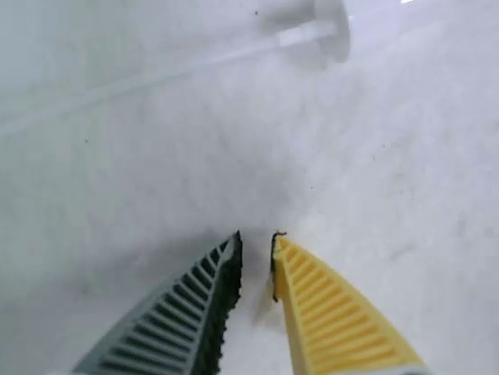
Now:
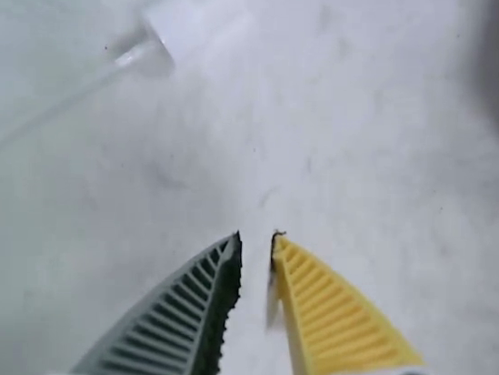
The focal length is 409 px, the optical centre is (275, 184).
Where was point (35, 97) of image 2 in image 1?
[161, 51]
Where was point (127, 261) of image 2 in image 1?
hidden
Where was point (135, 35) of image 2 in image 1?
[296, 8]
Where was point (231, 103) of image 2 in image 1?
[391, 120]
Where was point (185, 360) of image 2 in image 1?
on the gripper
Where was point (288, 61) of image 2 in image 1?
[470, 87]
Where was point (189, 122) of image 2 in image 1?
[335, 130]
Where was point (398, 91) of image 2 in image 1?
out of view
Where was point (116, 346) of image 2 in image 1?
on the gripper
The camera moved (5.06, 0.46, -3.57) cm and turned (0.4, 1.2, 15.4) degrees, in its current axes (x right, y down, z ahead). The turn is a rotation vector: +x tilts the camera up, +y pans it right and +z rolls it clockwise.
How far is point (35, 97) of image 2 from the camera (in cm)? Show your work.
In image 1: (161, 51)
Lens distortion: small
With the camera's turn undone = (161, 51) rotated by (-0.4, -1.2, -15.4) degrees = (121, 90)
Disparity in x = 121 − 35 = 86 px
Pixels from centre = 121 − 275 = -154 px
Depth = (focal length × move right − pixels from centre × move ahead) / disparity = (409 × 5.06 − (-154) × (-3.57)) / 86 = (2069.54 − 549.78) / 86 = 1519.76 / 86 = 17.7 cm
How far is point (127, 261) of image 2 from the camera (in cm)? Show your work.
In image 1: hidden, so can't triangulate
Depth ≈ 16.9 cm
